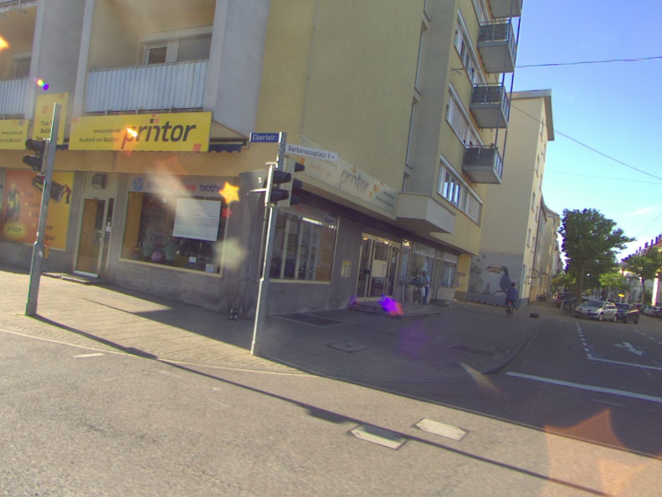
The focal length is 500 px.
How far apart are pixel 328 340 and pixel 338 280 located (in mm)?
5729

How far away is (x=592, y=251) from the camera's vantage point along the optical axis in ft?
157

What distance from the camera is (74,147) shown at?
11219 mm

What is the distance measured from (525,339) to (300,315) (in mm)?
8439

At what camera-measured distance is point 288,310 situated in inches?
518

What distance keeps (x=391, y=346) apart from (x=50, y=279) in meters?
8.74

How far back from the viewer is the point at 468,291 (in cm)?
3970

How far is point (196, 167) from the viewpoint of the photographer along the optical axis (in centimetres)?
1154

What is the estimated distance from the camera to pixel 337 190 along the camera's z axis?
40.9ft

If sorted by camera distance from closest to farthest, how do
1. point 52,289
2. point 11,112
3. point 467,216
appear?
point 52,289 → point 11,112 → point 467,216

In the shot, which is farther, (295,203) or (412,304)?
(412,304)

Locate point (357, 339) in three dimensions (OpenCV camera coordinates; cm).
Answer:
(56, 193, 1114)

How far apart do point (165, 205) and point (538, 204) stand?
37425 millimetres

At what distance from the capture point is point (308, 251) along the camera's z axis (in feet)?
48.3

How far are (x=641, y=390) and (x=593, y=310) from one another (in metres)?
31.3

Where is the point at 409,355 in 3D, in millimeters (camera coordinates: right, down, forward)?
(1597, 2110, 10371)

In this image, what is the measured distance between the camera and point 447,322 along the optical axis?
18.6 m

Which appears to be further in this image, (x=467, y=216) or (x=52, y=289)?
(x=467, y=216)

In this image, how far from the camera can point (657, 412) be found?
8.25m

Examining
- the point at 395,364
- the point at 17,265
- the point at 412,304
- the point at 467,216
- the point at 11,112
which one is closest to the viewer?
the point at 395,364

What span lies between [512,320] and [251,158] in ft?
63.1

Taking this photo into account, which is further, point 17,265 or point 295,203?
point 17,265

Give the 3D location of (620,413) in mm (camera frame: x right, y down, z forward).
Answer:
(4282, 2369, 7790)
